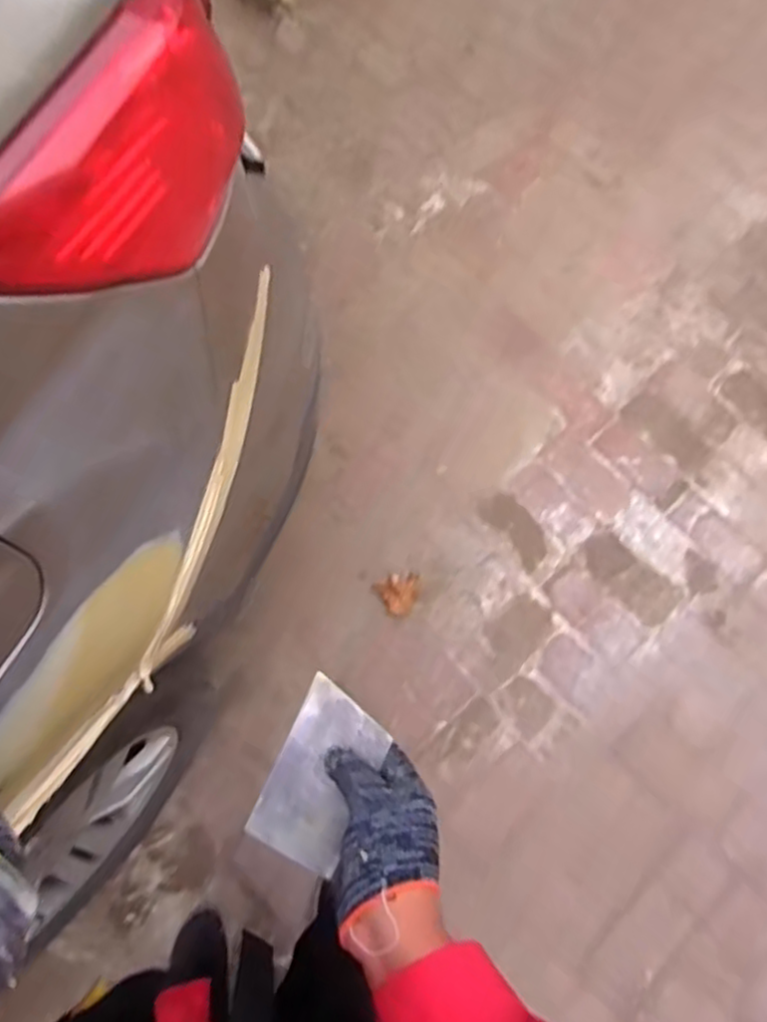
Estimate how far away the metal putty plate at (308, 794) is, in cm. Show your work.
Opposite edges: (356, 703), (284, 857)
Actual size ≈ 13.0 cm
Apparent size = √((356 - 284)² + (857 - 703)²) = 170 px
Focal length ≈ 720 px
Depth = focal length × actual size / apparent size = 720 × 13.0 / 170 = 55.1 cm
